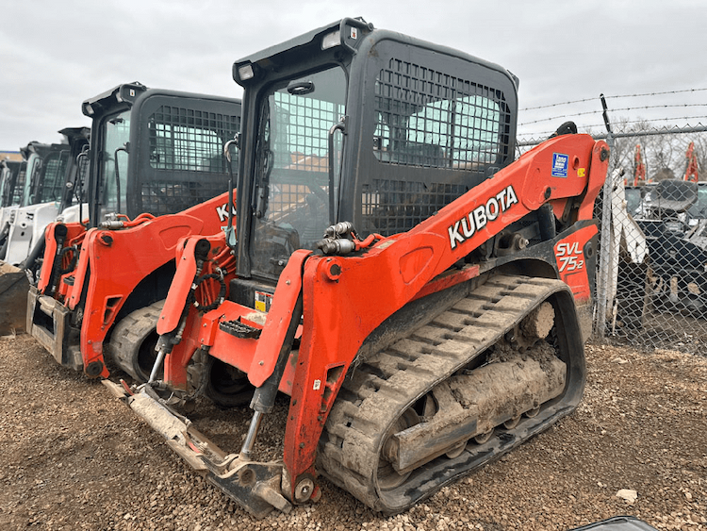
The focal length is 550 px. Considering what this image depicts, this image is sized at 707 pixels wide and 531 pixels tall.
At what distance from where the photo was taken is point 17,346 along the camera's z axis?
586 centimetres

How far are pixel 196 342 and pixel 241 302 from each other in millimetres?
391

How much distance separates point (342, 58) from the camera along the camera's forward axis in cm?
299

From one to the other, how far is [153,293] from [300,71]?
2848 millimetres

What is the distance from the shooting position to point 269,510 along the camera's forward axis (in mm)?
2697

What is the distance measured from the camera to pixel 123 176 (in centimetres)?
564

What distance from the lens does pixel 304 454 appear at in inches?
104

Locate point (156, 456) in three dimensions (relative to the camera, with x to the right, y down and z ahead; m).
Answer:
(-1.24, 1.20, 3.45)

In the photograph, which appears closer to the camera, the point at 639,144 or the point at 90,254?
the point at 90,254

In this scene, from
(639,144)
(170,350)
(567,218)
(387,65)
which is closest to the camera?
(387,65)

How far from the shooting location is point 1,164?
1468cm

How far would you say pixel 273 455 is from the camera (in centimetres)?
335

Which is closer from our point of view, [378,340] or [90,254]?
[378,340]

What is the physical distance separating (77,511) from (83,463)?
564 mm

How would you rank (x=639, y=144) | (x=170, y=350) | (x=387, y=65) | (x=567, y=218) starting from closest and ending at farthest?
(x=387, y=65) < (x=170, y=350) < (x=567, y=218) < (x=639, y=144)

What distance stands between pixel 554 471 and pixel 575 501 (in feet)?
1.01

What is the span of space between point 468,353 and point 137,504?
1937 millimetres

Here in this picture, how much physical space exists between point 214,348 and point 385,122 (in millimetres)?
1731

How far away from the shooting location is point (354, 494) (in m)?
2.63

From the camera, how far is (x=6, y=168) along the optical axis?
1373 centimetres

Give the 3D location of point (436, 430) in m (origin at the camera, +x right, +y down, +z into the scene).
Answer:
(0.43, 0.85, 2.82)

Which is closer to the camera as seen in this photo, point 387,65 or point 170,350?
point 387,65

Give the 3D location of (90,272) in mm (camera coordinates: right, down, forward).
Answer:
(-2229, 56, 4660)
